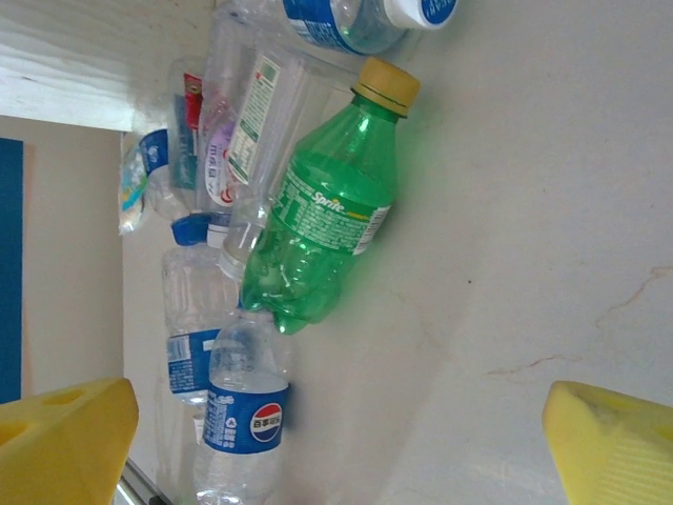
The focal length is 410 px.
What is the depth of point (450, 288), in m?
0.211
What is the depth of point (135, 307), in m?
0.617
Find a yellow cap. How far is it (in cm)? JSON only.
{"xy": [387, 84], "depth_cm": 19.1}
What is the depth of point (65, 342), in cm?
65.7
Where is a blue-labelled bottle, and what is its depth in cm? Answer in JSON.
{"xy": [237, 416], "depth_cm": 27.1}
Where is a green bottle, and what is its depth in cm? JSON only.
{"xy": [321, 226], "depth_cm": 20.8}
